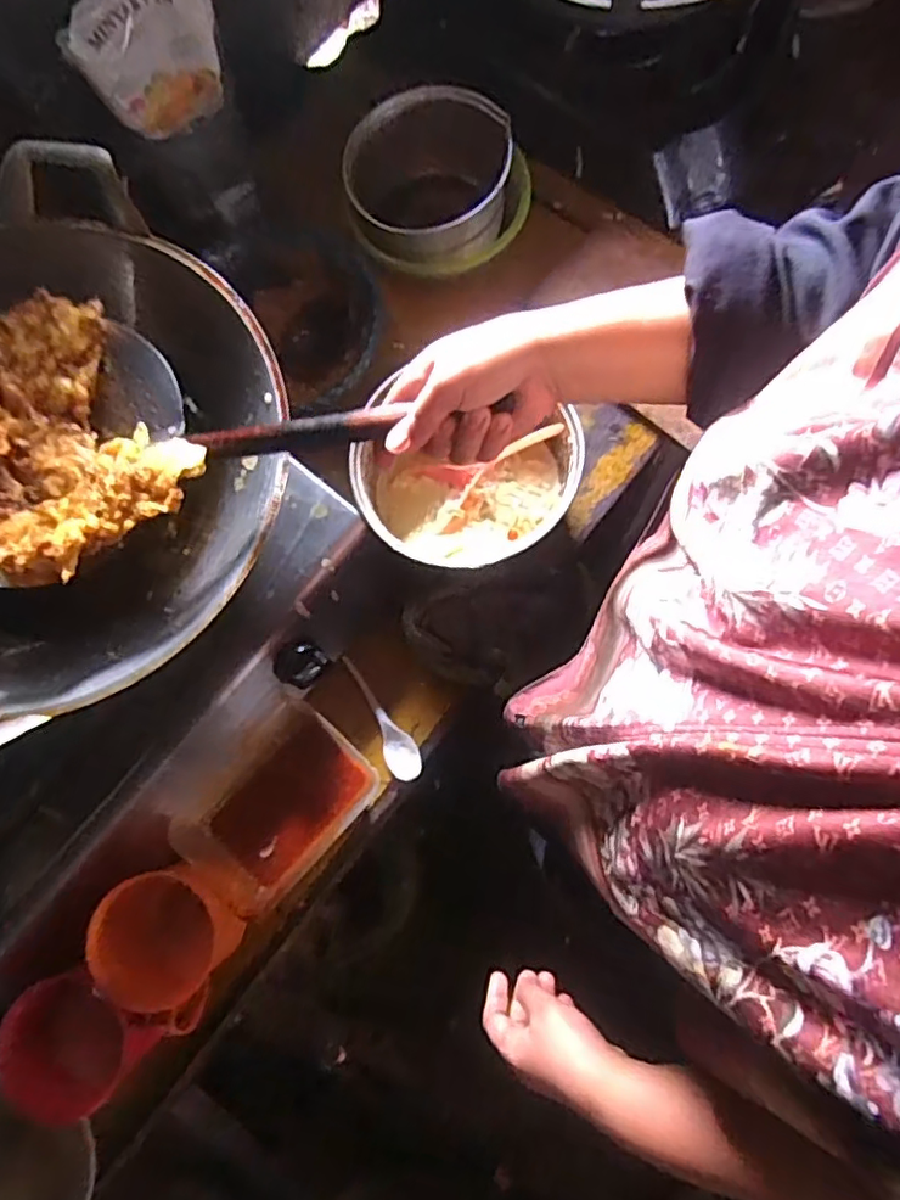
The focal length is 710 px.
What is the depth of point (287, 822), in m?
0.648
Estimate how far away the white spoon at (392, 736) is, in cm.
70.5
